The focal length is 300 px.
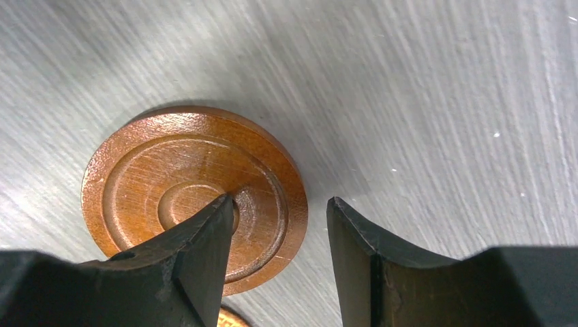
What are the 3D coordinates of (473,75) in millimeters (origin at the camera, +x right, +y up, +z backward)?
(85, 41, -133)

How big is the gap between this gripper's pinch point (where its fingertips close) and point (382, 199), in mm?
56

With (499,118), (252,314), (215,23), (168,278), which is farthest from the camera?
(252,314)

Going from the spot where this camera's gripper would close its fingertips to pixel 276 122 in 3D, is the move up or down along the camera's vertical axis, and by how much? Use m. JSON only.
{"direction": "up", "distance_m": 0.039}

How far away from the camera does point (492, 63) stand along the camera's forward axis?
13.1 centimetres

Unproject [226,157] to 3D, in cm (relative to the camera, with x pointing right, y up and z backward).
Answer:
(-2.7, 0.5, -13.5)

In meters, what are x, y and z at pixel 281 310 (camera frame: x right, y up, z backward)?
(-0.003, -0.095, -0.194)

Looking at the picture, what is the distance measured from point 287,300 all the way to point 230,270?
0.167 ft

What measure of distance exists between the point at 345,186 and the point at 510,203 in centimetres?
9.7

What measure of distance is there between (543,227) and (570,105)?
0.076 m

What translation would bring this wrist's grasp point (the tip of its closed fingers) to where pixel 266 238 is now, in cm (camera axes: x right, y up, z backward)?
(-0.7, -1.9, -0.5)

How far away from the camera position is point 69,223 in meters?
0.156

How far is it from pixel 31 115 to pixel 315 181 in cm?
13.4

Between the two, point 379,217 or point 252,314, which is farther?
point 252,314

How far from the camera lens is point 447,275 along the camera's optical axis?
0.042m

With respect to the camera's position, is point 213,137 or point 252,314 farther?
point 252,314

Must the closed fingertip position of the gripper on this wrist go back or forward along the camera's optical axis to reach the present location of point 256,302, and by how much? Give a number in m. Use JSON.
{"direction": "forward", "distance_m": 0.039}

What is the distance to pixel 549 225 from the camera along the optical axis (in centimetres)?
17.3

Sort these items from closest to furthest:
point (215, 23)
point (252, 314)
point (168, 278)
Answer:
point (168, 278) < point (215, 23) < point (252, 314)

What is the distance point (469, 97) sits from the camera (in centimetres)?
13.7

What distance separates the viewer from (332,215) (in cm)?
12.8

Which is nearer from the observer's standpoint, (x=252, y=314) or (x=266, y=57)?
(x=266, y=57)

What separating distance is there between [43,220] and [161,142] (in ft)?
0.283

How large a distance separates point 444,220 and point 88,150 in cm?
19.0

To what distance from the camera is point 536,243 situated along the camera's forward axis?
179 mm

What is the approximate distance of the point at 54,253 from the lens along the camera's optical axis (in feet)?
0.538

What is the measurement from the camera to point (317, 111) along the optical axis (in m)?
0.136
